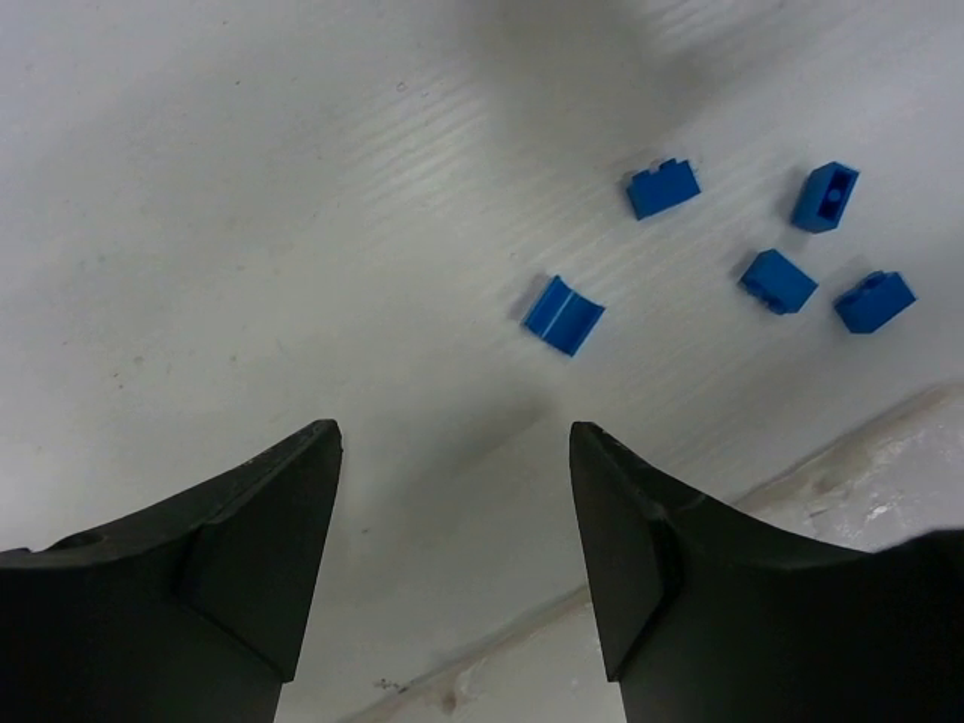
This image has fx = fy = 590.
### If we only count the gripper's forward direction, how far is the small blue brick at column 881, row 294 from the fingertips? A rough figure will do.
33 millimeters.

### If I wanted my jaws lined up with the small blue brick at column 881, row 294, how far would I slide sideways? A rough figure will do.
113 millimeters to the right.

